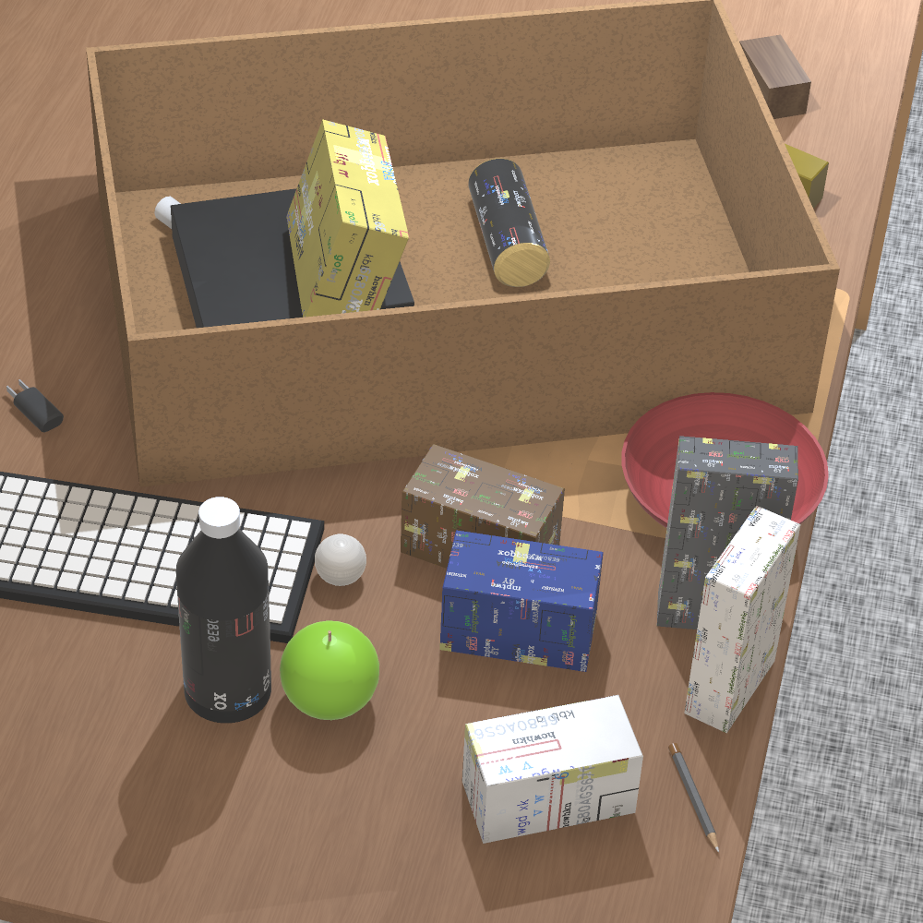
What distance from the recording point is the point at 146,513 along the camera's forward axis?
2.122 m

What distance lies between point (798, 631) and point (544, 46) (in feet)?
2.884

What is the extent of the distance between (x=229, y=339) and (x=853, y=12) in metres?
0.951

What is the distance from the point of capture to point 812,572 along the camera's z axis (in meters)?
3.037

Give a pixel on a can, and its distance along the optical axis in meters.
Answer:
(509, 222), 2.342 meters

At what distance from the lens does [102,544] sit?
2.094 meters

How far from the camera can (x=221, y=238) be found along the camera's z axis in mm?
2330

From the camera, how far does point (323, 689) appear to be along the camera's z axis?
6.385ft

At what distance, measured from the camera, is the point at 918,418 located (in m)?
3.230

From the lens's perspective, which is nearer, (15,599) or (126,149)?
(15,599)

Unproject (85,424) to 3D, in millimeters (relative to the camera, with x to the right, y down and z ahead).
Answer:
(-330, -33, 2216)

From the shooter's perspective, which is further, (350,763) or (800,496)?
(800,496)

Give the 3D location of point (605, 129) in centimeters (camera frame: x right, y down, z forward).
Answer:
(14.1, -32.7, 249.3)

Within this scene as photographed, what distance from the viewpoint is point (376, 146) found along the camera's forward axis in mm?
2266

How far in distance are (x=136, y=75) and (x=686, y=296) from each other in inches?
22.76

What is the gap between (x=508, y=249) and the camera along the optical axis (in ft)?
7.616

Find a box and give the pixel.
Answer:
(346, 222)

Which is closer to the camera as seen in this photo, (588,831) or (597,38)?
(588,831)

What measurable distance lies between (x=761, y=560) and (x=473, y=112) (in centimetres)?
71.2
